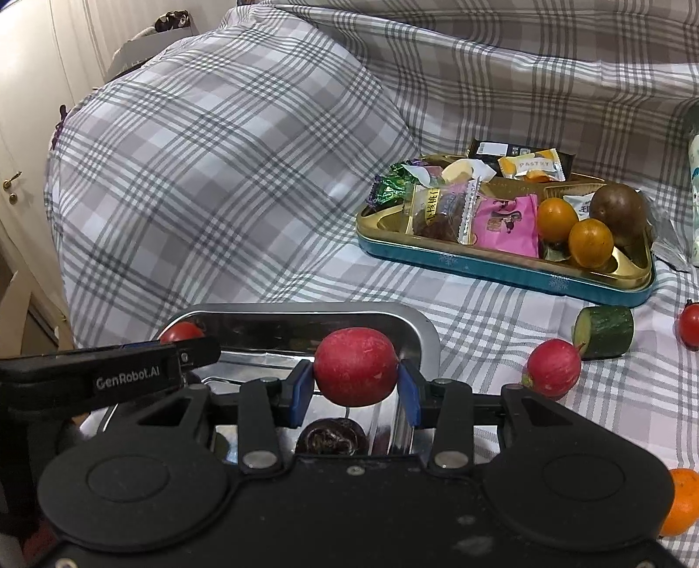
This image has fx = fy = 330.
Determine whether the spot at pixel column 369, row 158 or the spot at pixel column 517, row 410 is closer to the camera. the spot at pixel column 517, row 410
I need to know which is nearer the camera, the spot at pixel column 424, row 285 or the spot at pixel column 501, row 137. the spot at pixel column 424, row 285
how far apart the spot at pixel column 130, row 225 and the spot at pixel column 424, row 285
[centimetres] around 29.1 centimeters
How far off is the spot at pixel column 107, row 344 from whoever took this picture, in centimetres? around 26.3 centimeters
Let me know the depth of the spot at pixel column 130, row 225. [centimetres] around 26.3 centimeters
